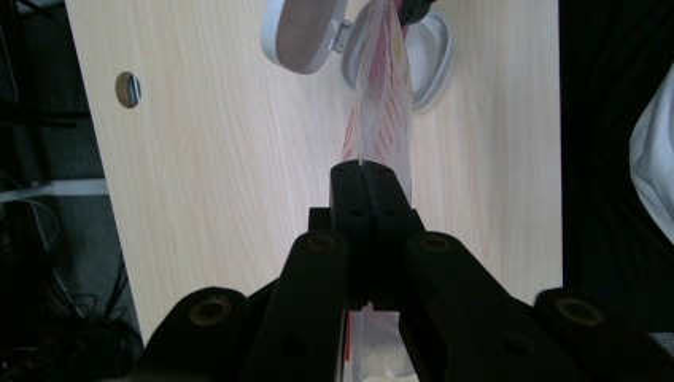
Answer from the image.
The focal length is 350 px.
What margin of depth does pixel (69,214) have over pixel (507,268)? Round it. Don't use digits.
One hundred fifteen centimetres.
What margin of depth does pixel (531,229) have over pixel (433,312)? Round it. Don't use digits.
Twenty-seven centimetres.
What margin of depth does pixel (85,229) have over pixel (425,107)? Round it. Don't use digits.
One hundred fifteen centimetres.
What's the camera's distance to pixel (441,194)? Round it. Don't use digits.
Thirty-six centimetres.
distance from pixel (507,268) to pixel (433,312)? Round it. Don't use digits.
Thirty-three centimetres.
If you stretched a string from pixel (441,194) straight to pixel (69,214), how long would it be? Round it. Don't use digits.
One hundred seventy-three centimetres.
